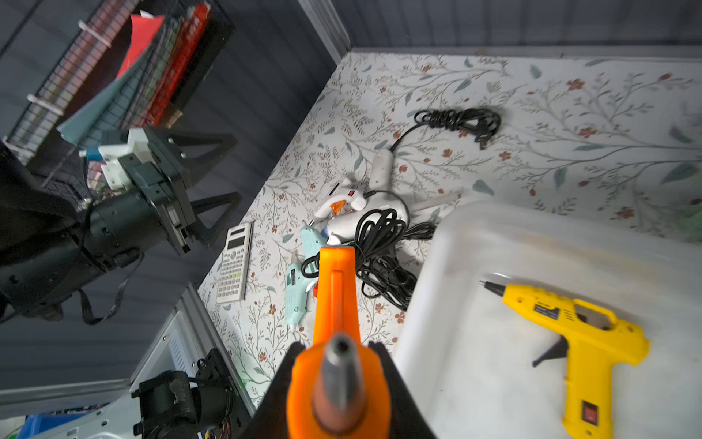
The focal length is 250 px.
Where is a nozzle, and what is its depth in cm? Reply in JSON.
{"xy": [340, 390], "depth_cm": 5.5}
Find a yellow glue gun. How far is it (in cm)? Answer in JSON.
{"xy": [596, 348], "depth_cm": 22.8}
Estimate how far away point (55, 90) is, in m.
0.37
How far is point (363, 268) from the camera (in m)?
0.39
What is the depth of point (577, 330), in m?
0.23
